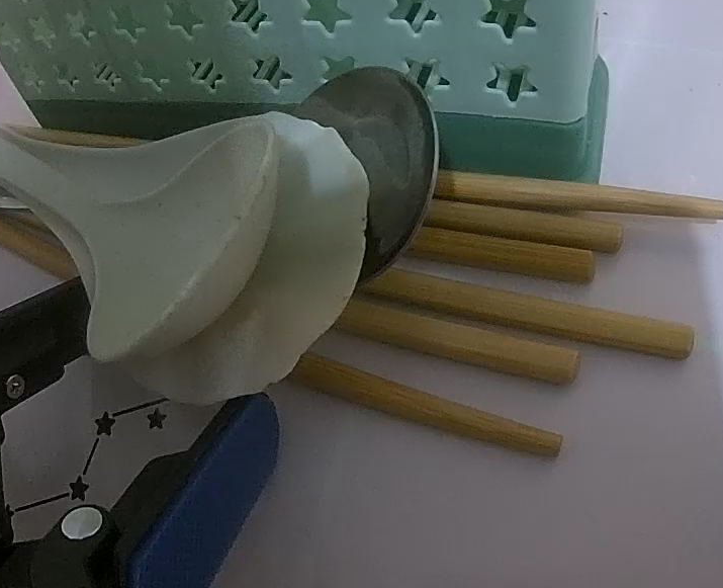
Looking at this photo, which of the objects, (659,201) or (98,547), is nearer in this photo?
(98,547)

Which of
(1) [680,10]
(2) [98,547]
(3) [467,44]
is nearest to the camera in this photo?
(2) [98,547]

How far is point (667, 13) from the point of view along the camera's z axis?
0.158m

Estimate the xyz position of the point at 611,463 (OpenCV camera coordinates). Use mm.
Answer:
(40, 29, 97)

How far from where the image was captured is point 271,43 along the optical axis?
0.117 meters

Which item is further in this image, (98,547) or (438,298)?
(438,298)

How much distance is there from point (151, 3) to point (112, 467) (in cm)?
9.4

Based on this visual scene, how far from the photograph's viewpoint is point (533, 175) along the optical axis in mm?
125

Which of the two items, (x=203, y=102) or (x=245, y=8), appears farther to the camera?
(x=203, y=102)

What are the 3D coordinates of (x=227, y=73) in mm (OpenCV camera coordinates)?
(-31, -46, 129)

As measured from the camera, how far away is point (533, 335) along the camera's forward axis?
114mm

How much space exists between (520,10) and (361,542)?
9.2 centimetres

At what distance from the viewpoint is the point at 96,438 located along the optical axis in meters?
0.124

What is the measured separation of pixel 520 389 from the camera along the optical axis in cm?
10.9

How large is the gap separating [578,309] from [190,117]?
0.330 feet

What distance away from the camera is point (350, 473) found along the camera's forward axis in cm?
10.8

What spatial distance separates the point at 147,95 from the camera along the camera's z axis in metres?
0.144

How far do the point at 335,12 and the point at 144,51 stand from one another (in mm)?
53

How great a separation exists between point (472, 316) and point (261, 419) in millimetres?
44

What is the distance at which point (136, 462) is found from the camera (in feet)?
0.392

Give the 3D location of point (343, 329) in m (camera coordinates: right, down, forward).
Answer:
(-0.004, 0.007, 0.122)

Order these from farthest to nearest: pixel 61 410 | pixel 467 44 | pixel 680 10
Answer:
pixel 680 10
pixel 61 410
pixel 467 44
